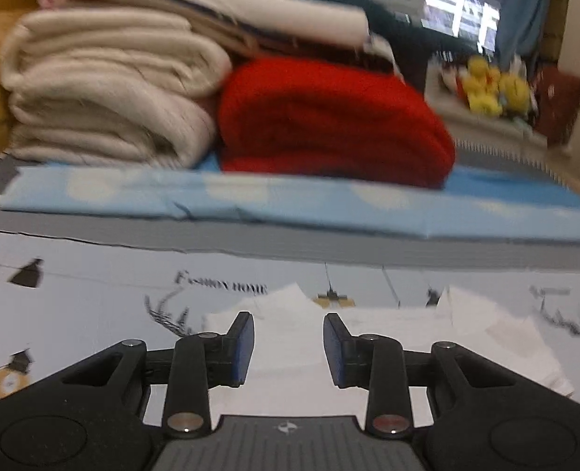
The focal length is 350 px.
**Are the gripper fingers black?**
Yes, they're black.

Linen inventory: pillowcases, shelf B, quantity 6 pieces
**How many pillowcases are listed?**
6 pieces

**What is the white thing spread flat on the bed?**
A white garment

**Estimate depth: the spot at (5,254). Answer in inches. Answer in a sentence.**
The estimated depth of the spot at (5,254) from the camera is 16.8 inches.

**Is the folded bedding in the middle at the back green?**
No, the folded bedding in the middle at the back is red.

**How far is the printed bedsheet at (79,298) to the red blanket at (332,125) in inches? Answer in a sentence.**
Between the printed bedsheet at (79,298) and the red blanket at (332,125), the distance is 22.4 inches.

